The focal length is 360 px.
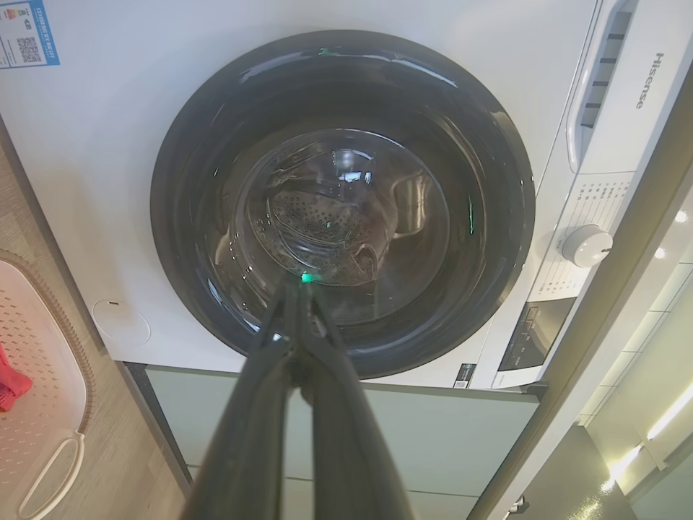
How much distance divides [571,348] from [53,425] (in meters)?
0.766

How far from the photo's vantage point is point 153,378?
0.729 meters

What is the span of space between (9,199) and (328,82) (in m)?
0.464

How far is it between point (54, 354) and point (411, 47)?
564 mm

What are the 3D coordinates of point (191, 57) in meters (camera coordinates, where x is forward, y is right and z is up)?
(0.368, -0.171, 0.225)

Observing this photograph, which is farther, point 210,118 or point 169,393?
point 169,393

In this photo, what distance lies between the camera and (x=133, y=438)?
77.2cm

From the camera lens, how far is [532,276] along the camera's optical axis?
49.4 cm

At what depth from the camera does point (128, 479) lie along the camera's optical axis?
76.2 centimetres

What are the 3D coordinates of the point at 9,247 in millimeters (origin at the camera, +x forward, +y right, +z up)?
(434, -468, 17)

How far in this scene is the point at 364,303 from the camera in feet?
1.845

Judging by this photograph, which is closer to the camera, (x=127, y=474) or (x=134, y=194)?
(x=134, y=194)

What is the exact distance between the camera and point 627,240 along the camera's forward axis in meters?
0.483

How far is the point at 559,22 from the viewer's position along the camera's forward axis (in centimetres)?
33.9

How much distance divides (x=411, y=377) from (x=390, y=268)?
211mm

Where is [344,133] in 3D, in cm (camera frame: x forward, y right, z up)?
(41.6, -0.3, 14.9)

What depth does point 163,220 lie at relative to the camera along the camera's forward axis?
18.01 inches

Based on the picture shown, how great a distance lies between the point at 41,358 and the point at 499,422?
0.758 metres

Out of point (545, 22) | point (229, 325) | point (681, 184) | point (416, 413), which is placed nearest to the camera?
point (545, 22)

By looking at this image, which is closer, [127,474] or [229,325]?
[229,325]

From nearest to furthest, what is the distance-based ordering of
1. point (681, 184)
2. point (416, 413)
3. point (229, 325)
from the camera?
point (681, 184) → point (229, 325) → point (416, 413)

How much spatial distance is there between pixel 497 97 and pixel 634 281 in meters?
0.312

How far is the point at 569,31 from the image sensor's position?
0.342 meters
